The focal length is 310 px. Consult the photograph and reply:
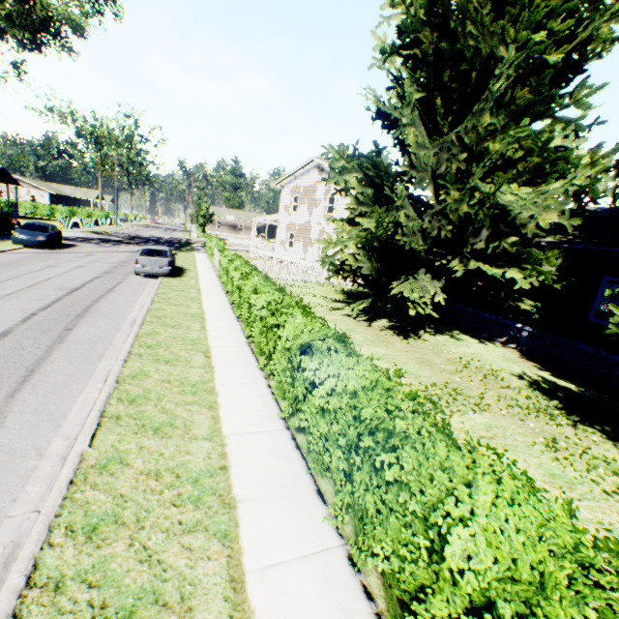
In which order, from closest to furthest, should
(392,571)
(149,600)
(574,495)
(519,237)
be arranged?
(149,600) < (392,571) < (574,495) < (519,237)

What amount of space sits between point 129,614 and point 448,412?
6581 mm

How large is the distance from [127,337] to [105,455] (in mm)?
5188

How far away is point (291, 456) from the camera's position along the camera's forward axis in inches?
195

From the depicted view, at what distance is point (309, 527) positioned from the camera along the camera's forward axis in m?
3.78

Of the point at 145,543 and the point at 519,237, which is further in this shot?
the point at 519,237

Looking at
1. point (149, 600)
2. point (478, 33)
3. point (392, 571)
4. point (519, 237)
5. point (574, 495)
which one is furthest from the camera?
point (519, 237)

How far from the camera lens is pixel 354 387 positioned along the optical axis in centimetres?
376

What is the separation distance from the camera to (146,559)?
125 inches

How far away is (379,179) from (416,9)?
5440 millimetres

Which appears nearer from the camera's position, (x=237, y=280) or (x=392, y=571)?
(x=392, y=571)

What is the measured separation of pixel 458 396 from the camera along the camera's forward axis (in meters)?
8.12

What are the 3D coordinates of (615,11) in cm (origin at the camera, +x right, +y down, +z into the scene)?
(985, -960, 996)

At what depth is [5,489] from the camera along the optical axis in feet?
12.5

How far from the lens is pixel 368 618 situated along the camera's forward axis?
295 centimetres

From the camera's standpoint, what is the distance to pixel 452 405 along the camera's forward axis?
753 centimetres

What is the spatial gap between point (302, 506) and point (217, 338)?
623cm

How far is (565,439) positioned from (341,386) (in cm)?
591

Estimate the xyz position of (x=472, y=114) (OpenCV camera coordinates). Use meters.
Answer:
(4.76, -5.69, 9.04)

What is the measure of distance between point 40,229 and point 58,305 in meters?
16.1

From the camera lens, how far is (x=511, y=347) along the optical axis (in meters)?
13.5

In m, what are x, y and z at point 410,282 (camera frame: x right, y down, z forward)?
(3.83, -1.01, 11.72)

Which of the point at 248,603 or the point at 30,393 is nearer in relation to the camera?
the point at 248,603
